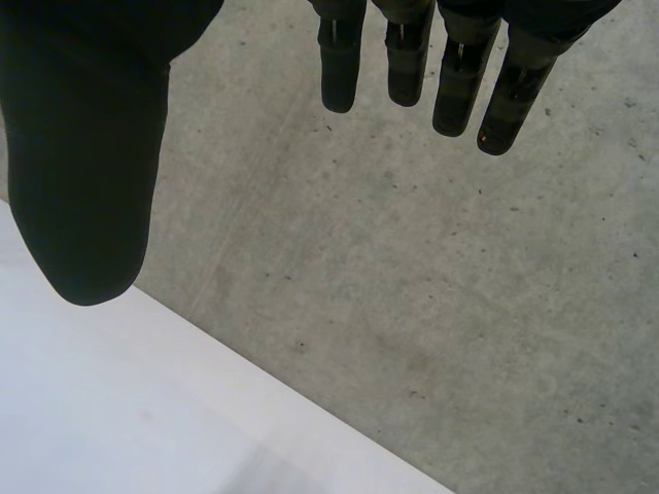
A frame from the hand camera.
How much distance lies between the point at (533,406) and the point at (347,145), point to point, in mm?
around 511 mm
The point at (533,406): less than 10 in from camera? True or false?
false
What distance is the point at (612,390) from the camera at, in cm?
around 60.6 cm
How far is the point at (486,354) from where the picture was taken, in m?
around 0.643 m
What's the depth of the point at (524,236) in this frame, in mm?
around 622 mm
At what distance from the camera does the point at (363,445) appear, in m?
around 0.664 m
